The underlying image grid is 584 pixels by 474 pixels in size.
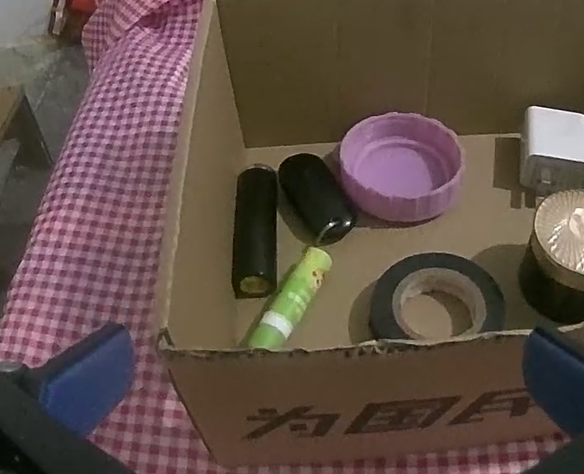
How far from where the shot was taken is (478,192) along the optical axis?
0.370 meters

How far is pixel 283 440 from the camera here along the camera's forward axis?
0.240 metres

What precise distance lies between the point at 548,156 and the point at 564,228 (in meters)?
0.068

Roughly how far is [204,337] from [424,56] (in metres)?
0.220

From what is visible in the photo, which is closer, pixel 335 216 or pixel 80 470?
pixel 80 470

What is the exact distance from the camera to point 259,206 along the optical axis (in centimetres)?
35.3

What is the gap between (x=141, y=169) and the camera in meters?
0.395

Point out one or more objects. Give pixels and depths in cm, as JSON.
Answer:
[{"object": "white charger", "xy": [558, 147], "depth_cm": 34.8}, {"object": "purple lid", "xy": [401, 166], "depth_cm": 37.5}, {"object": "black tape roll", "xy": [436, 298], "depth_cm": 32.3}, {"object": "green tube", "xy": [290, 298], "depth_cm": 31.7}, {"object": "open cardboard box", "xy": [407, 409], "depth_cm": 22.1}]

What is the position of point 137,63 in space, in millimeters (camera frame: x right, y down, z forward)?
(-125, -137, 468)

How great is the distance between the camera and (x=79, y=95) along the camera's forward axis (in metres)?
1.262

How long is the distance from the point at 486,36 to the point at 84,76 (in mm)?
1151

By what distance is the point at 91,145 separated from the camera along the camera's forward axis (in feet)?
1.355

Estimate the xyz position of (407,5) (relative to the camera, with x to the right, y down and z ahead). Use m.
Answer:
(0.066, -0.133, 0.331)

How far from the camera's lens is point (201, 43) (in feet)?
0.956

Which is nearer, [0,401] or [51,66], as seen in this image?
[0,401]

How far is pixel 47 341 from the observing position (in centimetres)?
31.9

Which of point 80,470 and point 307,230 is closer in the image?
point 80,470
